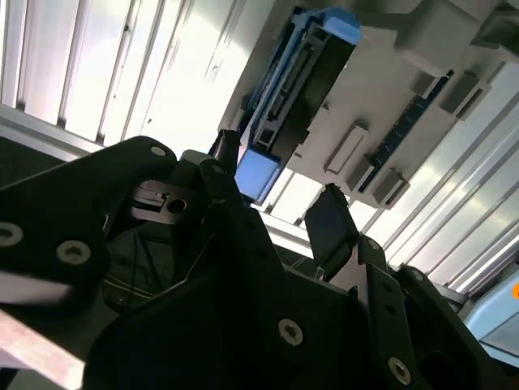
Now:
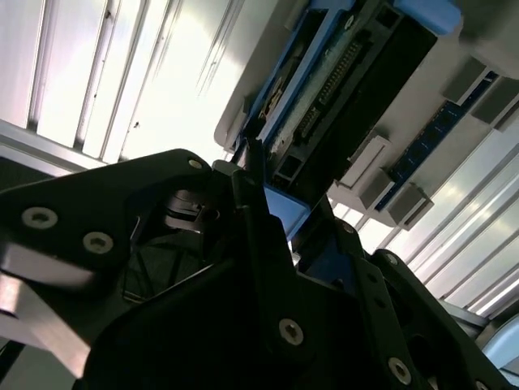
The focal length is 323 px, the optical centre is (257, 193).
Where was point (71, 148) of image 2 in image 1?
[93, 141]
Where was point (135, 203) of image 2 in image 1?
on the gripper
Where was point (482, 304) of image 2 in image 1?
[461, 281]
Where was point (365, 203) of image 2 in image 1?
[350, 186]
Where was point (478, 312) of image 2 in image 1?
[457, 289]
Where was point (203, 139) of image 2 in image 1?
[207, 132]
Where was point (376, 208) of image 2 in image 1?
[360, 190]
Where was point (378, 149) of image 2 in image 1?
[359, 138]
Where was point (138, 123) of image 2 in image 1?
[151, 120]
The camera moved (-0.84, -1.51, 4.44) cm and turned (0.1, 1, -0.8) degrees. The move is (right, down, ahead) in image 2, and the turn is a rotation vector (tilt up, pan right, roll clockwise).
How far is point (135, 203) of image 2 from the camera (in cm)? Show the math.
Same point in image 1: it moves with the camera, so can't triangulate
Estimated depth ≈ 8.5 cm
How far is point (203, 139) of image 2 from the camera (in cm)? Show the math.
Same point in image 1: (207, 132)
Lens distortion: small
With the camera's turn undone = (207, 132) rotated by (-0.1, -1, 0.8) degrees = (202, 132)
Shift in y = 132 - 139 = -7 px, too small to triangulate
Estimated depth ≈ 28.6 cm
